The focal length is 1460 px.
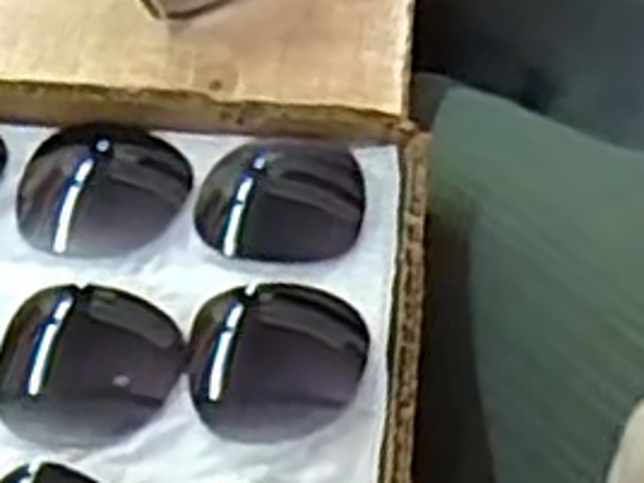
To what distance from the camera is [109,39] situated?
58.1 centimetres

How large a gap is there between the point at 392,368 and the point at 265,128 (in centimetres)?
10.5

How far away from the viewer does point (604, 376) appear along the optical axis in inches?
19.28

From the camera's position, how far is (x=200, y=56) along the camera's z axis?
582mm

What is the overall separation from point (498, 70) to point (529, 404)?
9.09 inches

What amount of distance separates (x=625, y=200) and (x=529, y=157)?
0.046 m

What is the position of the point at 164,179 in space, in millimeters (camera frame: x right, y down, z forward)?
(-59, -23, 546)

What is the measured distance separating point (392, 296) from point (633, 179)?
13.0 cm

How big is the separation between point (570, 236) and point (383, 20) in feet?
0.409

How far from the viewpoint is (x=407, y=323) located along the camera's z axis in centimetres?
48.0

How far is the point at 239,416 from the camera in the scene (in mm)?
511

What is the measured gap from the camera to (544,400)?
0.495m

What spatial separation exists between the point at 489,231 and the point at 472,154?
48mm

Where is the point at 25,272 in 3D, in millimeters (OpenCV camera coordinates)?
(-99, 10, 496)

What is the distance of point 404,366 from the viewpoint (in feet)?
1.554

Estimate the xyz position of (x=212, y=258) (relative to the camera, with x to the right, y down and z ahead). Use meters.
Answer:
(-0.037, 0.006, 0.500)

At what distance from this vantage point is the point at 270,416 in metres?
0.510

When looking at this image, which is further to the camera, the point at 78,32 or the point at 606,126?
the point at 606,126

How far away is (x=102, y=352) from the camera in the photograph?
52.0cm
